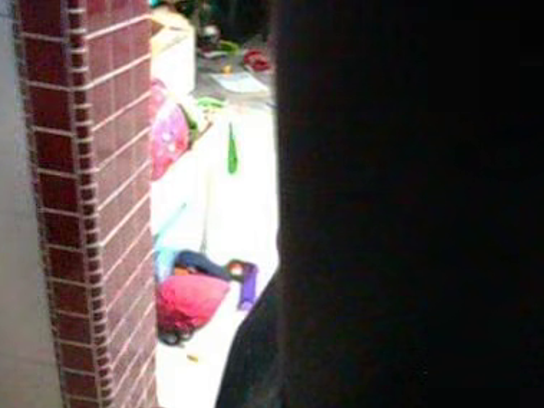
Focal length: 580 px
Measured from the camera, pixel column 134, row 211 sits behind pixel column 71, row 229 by 10.5 centimetres.
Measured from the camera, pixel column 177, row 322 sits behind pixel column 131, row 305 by 39.7 centimetres.
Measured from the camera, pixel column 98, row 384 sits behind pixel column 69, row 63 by 23.5 centimetres.
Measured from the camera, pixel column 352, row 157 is 6.2 centimetres away.
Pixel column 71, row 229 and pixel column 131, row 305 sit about 20.0 centimetres from each other.
